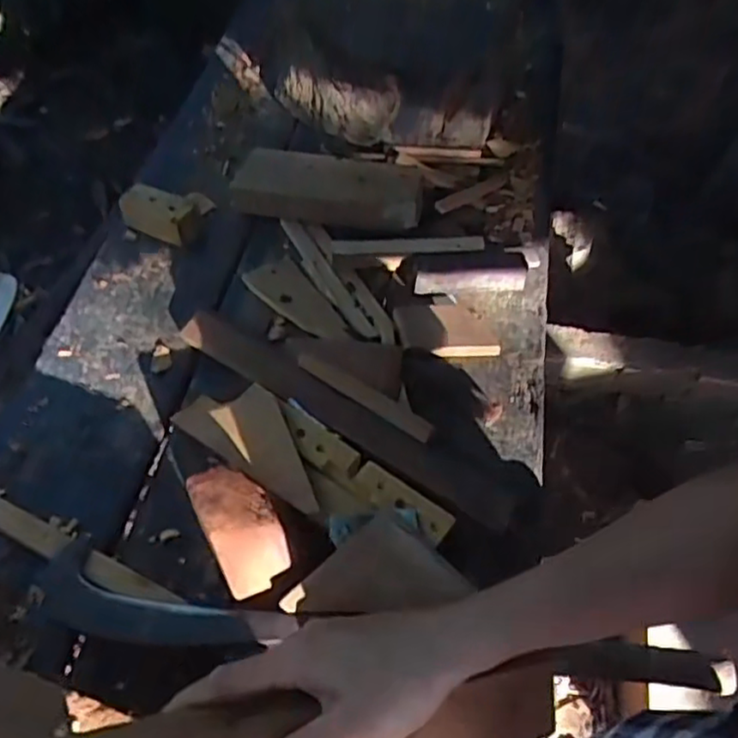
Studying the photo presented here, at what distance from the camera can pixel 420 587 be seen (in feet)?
2.21

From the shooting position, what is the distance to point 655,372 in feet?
4.96

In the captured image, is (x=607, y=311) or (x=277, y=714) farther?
(x=607, y=311)

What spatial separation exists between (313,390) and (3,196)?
1.25 metres

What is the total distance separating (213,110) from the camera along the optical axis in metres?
1.17

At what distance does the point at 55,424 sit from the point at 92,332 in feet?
0.51

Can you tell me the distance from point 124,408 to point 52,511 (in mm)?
150

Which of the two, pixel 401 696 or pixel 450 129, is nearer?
pixel 401 696

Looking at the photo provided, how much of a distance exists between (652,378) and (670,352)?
0.249 feet

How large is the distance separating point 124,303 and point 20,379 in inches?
6.49

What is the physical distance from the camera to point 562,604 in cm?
35.2

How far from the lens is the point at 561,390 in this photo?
1.52m

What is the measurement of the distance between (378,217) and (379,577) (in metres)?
0.56

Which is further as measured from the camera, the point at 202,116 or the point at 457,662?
the point at 202,116

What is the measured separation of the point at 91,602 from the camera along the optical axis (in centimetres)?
66.1

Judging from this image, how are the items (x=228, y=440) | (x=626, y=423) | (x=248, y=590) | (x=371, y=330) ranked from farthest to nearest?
(x=626, y=423)
(x=371, y=330)
(x=228, y=440)
(x=248, y=590)

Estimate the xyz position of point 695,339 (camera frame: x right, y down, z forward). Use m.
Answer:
(0.813, -0.074, 1.691)

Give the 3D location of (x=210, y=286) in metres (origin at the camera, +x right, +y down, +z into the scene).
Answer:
(-0.231, -0.121, 0.989)

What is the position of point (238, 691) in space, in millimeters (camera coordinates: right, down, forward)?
(-69, 170, 358)

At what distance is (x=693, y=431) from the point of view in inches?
59.84

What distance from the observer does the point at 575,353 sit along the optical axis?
1516 mm

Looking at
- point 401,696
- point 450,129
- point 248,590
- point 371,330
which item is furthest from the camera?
point 450,129

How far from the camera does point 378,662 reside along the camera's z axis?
34.8cm
